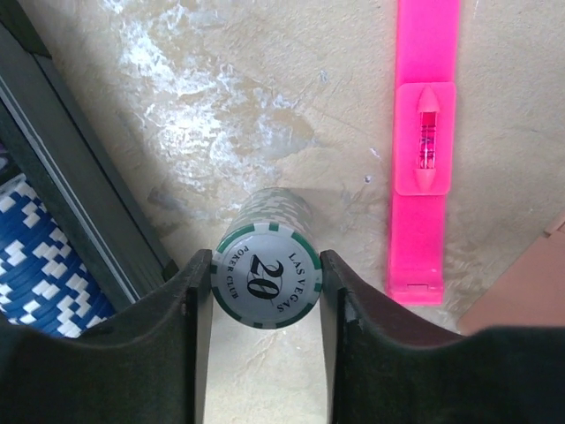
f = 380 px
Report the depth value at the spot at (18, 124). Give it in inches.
Depth: 5.5 in.
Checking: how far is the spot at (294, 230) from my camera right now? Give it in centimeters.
Approximately 13.1 cm.
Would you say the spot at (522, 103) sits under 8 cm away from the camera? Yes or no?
no
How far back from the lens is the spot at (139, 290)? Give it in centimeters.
15.5 cm.
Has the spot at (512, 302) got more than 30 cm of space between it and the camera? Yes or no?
no
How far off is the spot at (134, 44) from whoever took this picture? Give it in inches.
Its depth is about 7.2 in.
